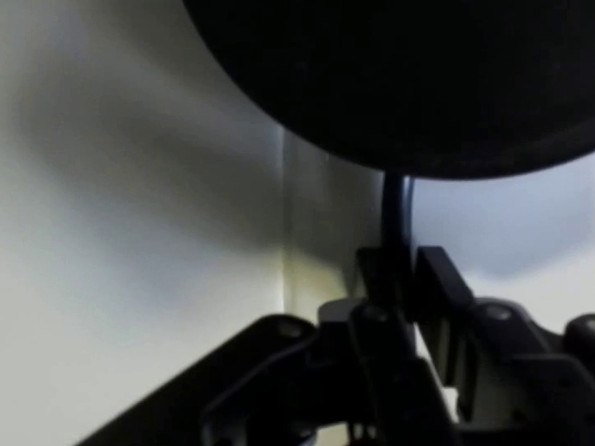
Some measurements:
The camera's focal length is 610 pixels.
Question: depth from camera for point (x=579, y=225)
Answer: 0.164 m

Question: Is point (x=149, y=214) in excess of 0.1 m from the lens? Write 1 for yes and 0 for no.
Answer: 1

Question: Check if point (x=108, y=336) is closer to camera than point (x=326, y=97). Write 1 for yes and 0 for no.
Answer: 0

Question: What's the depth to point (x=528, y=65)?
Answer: 0.126 m

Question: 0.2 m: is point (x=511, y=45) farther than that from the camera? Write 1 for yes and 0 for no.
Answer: 0

